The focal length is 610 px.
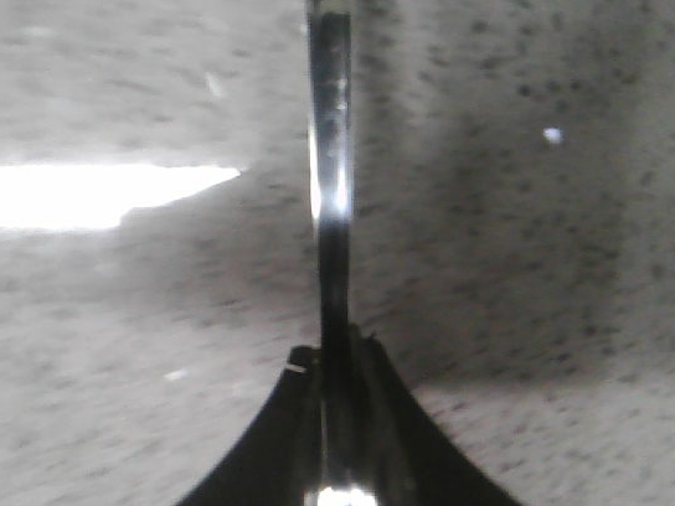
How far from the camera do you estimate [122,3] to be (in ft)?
0.361

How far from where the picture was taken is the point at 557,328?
0.136 metres

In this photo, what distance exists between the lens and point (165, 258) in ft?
0.423

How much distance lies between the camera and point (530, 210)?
12.6cm

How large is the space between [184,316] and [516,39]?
88 millimetres

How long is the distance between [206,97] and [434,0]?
0.152 feet

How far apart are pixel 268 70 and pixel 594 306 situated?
85 millimetres

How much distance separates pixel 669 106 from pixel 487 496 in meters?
0.088

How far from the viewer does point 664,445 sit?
0.147 metres

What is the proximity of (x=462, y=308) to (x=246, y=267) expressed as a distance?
0.156 ft

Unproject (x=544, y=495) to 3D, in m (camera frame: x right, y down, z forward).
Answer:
(0.050, 0.058, 0.152)

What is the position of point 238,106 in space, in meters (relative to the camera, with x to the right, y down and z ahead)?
(-0.019, -0.029, 0.117)

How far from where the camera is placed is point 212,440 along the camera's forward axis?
5.73 inches

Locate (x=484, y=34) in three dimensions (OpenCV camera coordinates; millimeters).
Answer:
(27, -41, 113)

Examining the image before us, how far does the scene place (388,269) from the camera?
13.0cm

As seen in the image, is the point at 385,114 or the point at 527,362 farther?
the point at 527,362

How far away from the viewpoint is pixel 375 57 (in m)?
0.114

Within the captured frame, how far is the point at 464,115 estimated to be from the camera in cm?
11.9

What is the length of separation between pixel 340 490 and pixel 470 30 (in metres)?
0.088
